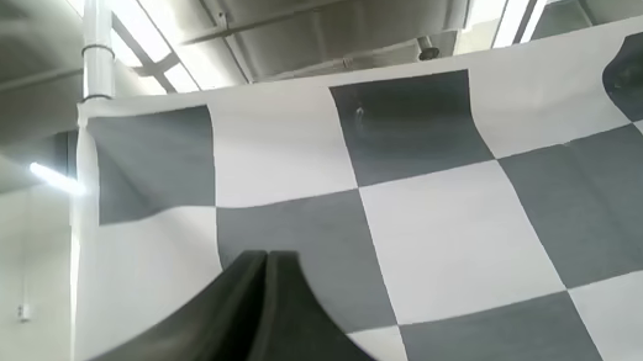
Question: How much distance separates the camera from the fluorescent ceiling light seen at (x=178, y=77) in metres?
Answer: The fluorescent ceiling light seen at (x=178, y=77) appears at a camera distance of 2.632 m.

